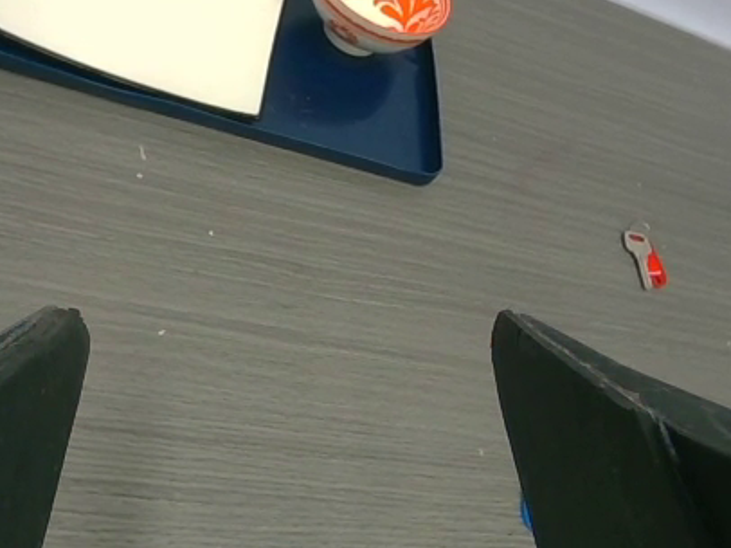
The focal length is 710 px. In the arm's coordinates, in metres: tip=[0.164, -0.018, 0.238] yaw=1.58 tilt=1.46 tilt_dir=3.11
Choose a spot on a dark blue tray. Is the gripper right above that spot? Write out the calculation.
Dark blue tray: pixel (360, 112)
Spot straight below the gripper: (110, 524)
Gap right in the picture ~ 0.141 m
Gap up in the picture ~ 0.296 m
Picture right, in the arm's axes = (cos(yaw), sin(yaw)) = (cos(1.58), sin(1.58)) = (-0.009, 1.000)
Picture up, in the arm's axes = (-sin(yaw), cos(yaw)) = (-1.000, -0.009)
Move = gap right * picture right + gap up * picture up = 0.141 * (-0.009, 1.000) + 0.296 * (-1.000, -0.009) = (-0.297, 0.138) m
Target = tip + move = (0.164, -0.018) + (-0.297, 0.138) = (-0.133, 0.120) m
Distance to move = sqrt((-0.297)**2 + 0.138**2) = 0.327 m
Lined up (within 0.02 m)? 0.327 >= 0.02, so no
